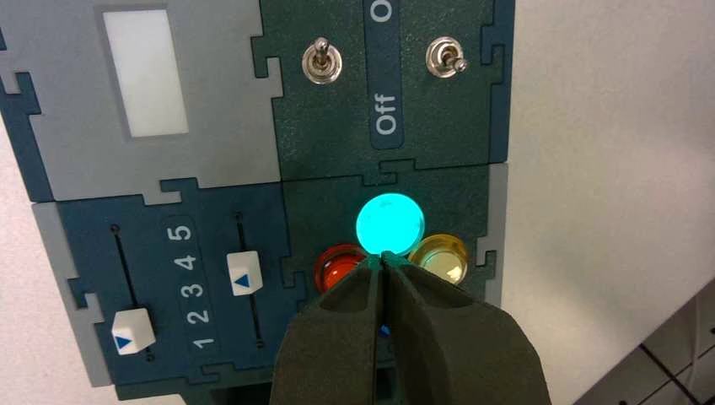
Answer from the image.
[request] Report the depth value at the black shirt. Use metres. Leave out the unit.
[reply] can't see any black shirt
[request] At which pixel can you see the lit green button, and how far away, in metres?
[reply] (389,224), 0.177 m
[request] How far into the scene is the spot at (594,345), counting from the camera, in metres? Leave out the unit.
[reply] 0.327
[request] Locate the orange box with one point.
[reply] orange box not visible
